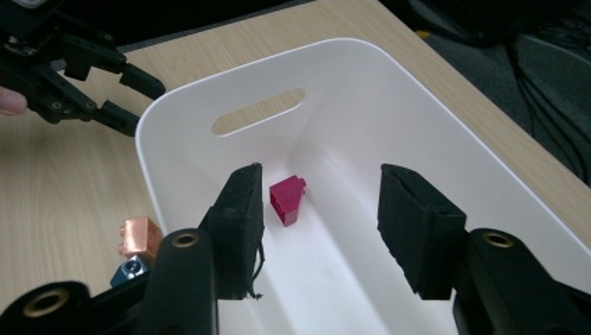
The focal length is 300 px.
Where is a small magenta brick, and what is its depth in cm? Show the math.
Pixel: (289, 200)
Opposite edges: (281, 180), (298, 213)
Apparent span = √((298 - 281)² + (213 - 180)²) = 37 px
True span ≈ 3.3 cm
Depth = focal length × true span / apparent span = 300 × 3.3 / 37 = 26.8 cm
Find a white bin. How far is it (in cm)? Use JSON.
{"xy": [448, 133], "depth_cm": 20.2}
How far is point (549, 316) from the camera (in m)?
0.047
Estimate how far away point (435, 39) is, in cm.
151.3
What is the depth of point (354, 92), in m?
0.258
